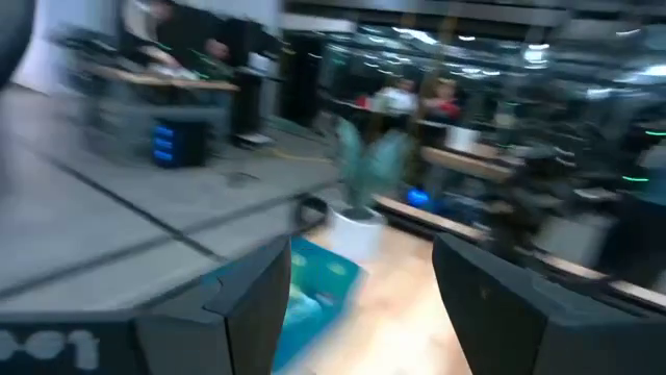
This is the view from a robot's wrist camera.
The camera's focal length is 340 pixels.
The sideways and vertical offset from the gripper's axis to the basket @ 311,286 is 4.8 cm left and 25.6 cm down.
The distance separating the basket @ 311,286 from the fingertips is 42.5 cm.
